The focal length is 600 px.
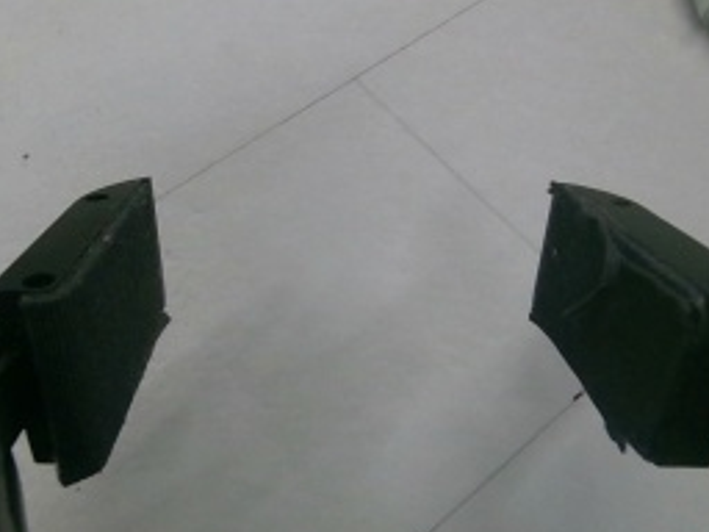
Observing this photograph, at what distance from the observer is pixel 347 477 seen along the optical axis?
0.11 m

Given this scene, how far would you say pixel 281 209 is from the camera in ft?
0.46

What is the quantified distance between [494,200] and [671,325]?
0.232 ft

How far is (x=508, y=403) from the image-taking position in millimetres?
122

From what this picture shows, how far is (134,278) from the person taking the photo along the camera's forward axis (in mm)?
95

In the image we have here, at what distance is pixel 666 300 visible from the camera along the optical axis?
7.8cm

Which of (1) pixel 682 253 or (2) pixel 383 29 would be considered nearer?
(1) pixel 682 253

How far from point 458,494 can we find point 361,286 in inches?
1.82

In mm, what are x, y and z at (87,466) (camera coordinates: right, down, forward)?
(-37, 28, 80)

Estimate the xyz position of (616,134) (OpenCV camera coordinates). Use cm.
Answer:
(6.5, -3.3, 15.5)

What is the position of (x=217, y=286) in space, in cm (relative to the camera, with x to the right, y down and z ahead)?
(-3.0, 0.5, 12.9)

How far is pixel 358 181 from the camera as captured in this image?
0.472ft

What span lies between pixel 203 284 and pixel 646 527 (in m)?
0.10

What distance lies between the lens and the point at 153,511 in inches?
4.24

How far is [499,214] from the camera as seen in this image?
0.14 metres

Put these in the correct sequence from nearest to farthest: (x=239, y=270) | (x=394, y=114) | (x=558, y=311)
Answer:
1. (x=558, y=311)
2. (x=239, y=270)
3. (x=394, y=114)

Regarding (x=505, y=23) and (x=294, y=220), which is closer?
(x=294, y=220)

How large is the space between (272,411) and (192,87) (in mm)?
87

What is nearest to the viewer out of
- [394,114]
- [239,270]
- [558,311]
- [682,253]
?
[682,253]

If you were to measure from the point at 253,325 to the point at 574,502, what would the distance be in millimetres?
71

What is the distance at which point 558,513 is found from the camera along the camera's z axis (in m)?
0.11

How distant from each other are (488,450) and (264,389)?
4.5 cm

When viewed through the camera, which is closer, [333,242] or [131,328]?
[131,328]
